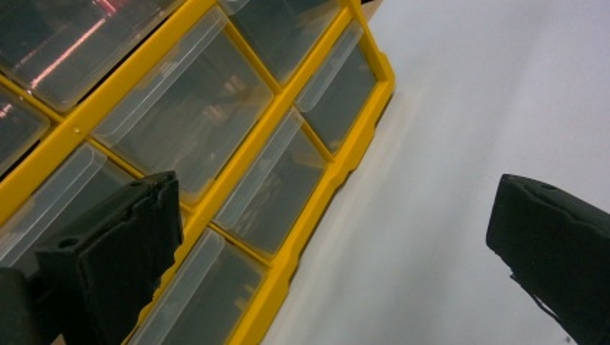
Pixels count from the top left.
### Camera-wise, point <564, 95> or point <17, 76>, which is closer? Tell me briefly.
Going with point <17, 76>.

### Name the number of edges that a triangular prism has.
A triangular prism has nine edges.

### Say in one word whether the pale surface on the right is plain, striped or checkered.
Plain

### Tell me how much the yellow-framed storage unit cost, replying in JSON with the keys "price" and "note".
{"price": null, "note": "The price can't be told from the photo."}

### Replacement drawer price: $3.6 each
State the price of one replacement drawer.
One replacement drawer costs $3.6.

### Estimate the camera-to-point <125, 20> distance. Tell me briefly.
Looks like 18.2 centimetres.

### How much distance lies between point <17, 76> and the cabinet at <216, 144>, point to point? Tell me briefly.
That's roughly 11.2 centimetres.

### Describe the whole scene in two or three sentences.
A yellow-framed storage unit with clear plastic drawers stands at a slant on the left, next to a plain, pale surface. Two dark gripper fingers reach in from the left and right edges of the photo.

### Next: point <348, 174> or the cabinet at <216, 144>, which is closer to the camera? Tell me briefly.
Should be the cabinet at <216, 144>.

